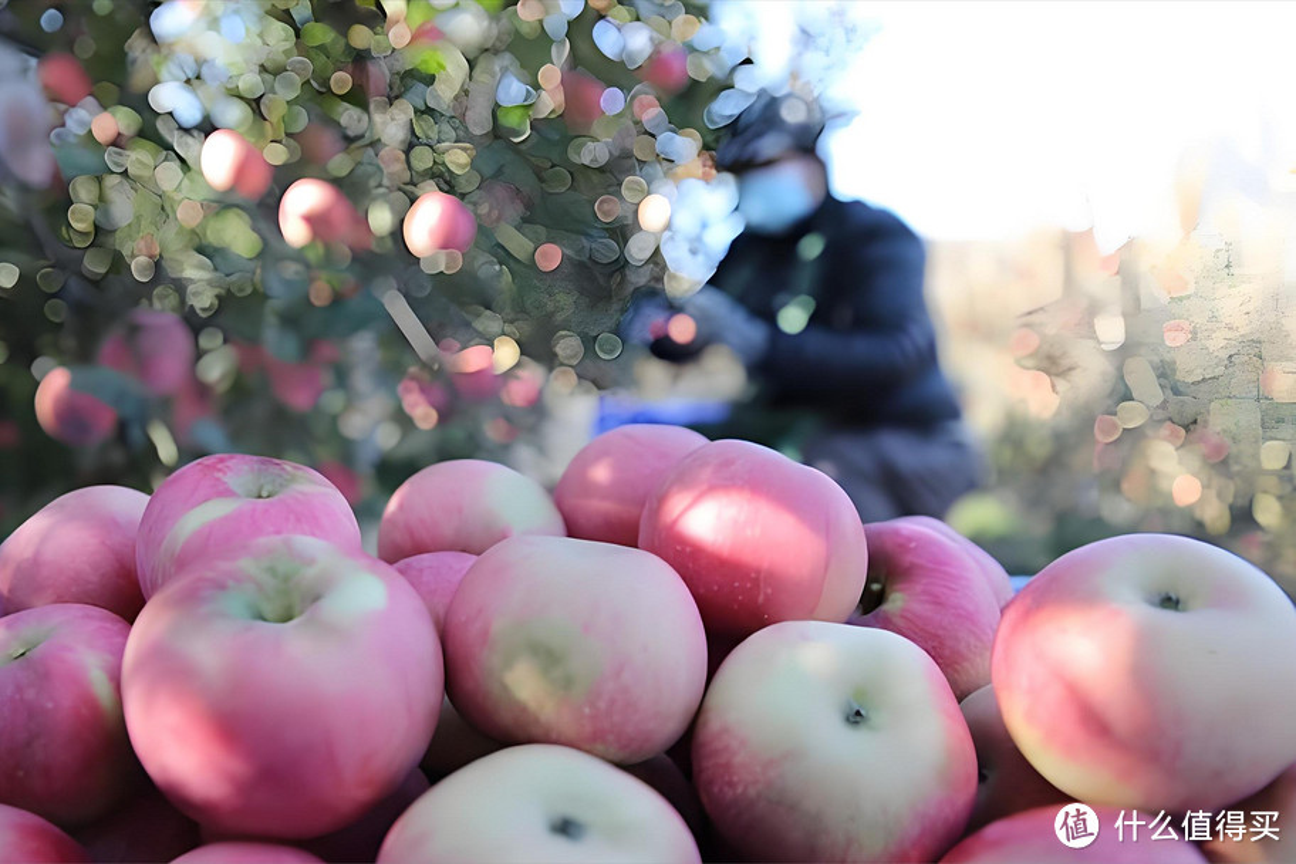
The black jacket measures 0.5 meters across.
